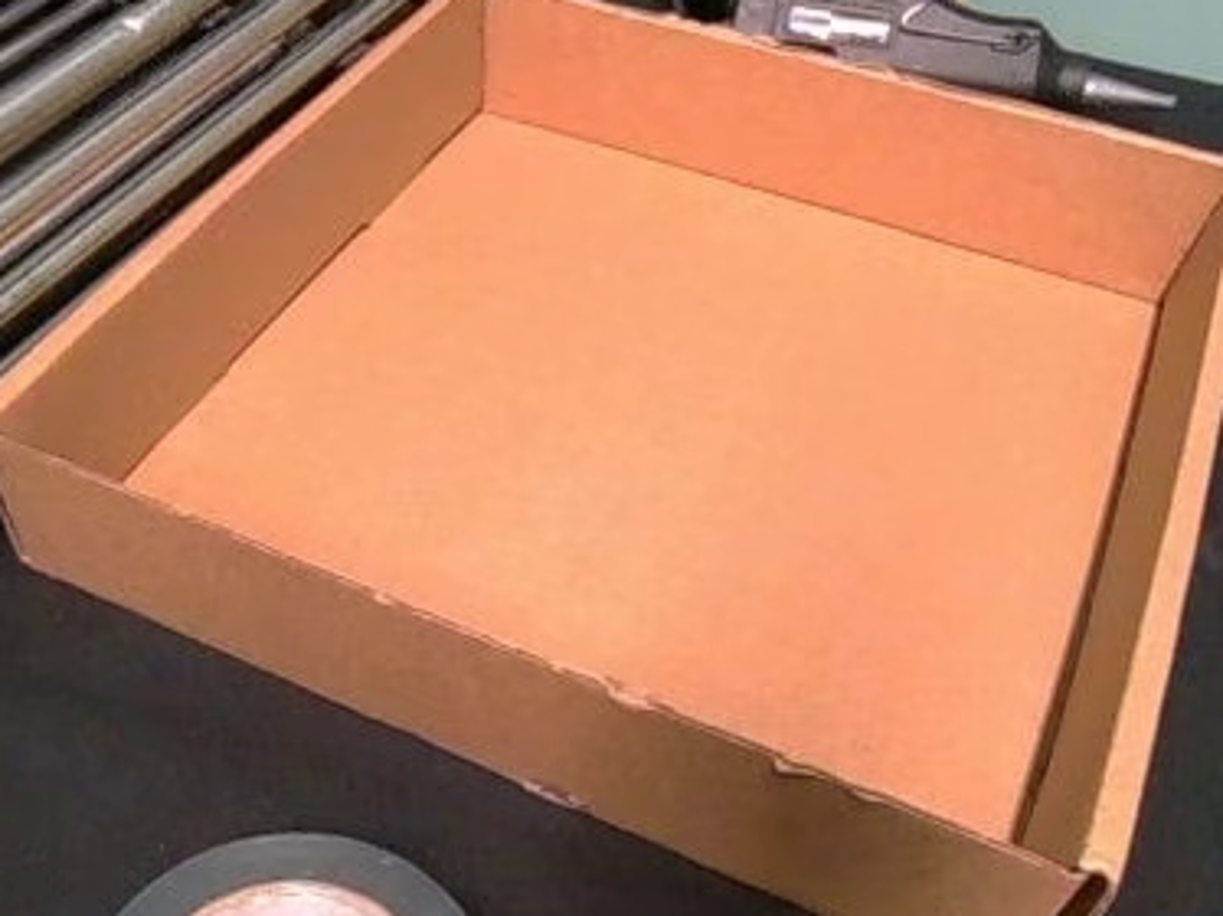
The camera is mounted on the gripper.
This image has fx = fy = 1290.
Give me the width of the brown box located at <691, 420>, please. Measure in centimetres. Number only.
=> 20.1
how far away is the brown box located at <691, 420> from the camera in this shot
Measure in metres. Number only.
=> 0.284
